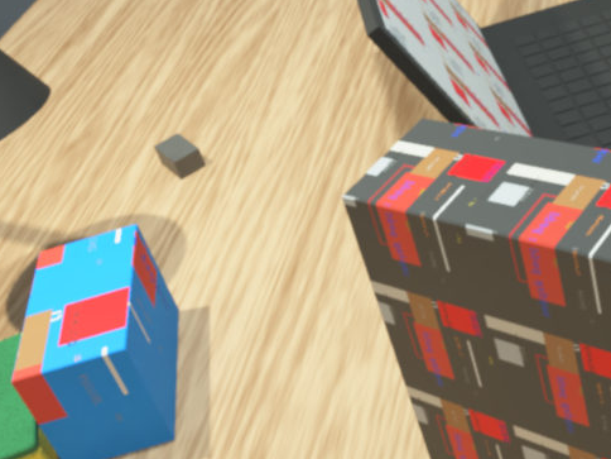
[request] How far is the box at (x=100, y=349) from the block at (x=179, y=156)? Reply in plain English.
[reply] Straight-line distance, the box at (x=100, y=349) to the block at (x=179, y=156): 0.298 m.
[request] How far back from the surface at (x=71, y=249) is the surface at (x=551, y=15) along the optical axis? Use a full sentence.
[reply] Relative to the surface at (x=71, y=249), the surface at (x=551, y=15) is further back by 0.199 m.
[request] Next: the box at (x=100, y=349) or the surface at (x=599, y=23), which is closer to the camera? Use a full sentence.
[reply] In this photo, of the box at (x=100, y=349) and the surface at (x=599, y=23), the one closer to the camera is the box at (x=100, y=349).
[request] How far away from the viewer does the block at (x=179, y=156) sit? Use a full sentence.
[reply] In camera coordinates, the block at (x=179, y=156) has a depth of 0.858 m.
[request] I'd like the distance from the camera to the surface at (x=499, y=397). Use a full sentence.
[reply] Looking through the camera, the surface at (x=499, y=397) is about 0.449 m away.
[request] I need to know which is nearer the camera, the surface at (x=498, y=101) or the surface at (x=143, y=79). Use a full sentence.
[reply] Of the surface at (x=498, y=101) and the surface at (x=143, y=79), nearest the camera position is the surface at (x=498, y=101).
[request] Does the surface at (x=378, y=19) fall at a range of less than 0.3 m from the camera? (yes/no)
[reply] no
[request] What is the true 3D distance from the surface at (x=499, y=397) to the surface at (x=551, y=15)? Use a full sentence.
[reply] The direct distance between the surface at (x=499, y=397) and the surface at (x=551, y=15) works out to 0.515 m.
